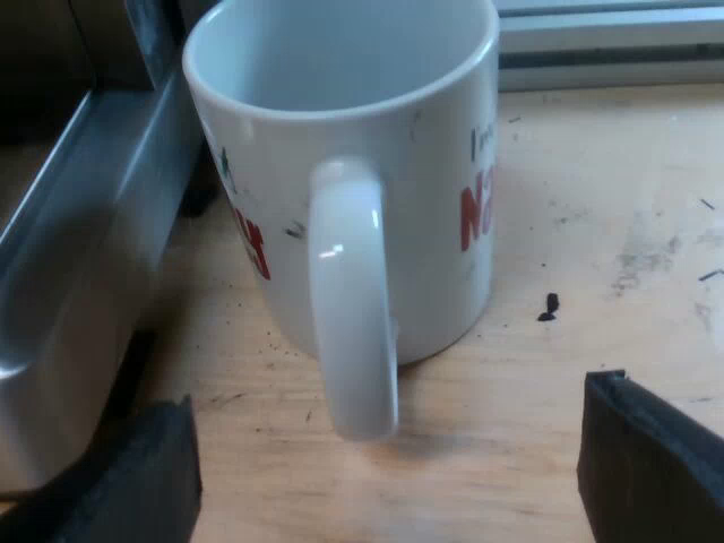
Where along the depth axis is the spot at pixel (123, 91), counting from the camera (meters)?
Roughly 0.25 meters.

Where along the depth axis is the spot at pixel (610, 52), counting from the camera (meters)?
Roughly 0.31 meters.

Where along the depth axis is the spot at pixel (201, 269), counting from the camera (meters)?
Roughly 0.26 meters.

